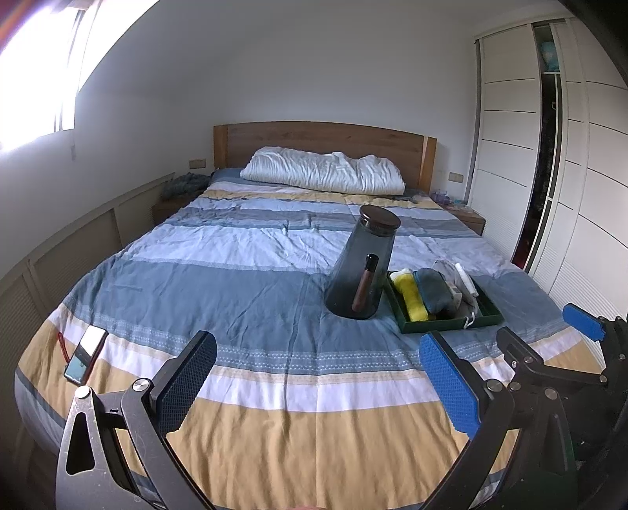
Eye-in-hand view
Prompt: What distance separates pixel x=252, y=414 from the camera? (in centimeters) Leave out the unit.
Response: 31.6

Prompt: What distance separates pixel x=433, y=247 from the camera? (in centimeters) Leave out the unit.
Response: 88.8

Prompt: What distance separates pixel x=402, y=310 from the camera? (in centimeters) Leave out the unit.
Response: 55.4

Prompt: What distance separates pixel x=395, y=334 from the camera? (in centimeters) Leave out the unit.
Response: 48.8

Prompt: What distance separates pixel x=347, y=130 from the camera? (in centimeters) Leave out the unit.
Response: 167.7

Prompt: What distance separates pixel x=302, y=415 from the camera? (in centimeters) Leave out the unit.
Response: 32.2

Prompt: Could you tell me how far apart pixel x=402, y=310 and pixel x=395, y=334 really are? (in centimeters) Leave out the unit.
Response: 8.8

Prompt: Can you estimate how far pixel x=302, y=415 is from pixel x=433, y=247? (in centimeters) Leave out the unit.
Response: 80.8

